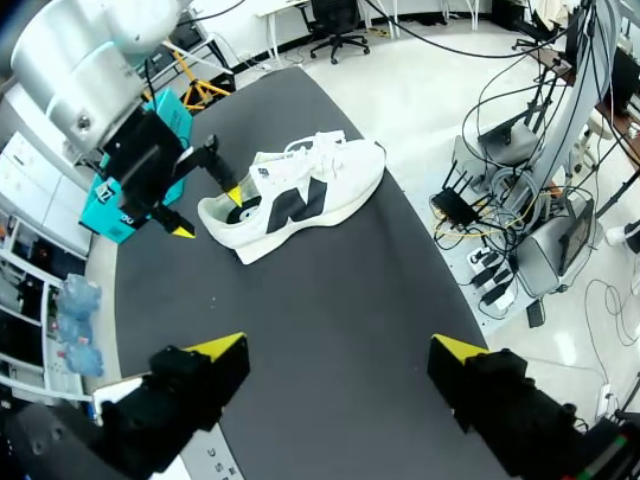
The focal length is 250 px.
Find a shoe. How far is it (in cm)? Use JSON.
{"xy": [312, 185], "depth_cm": 33.2}
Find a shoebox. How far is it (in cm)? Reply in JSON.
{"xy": [170, 106], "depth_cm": 52.7}
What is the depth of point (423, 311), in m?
0.30
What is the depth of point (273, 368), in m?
0.32
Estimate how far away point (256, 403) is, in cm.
29.9
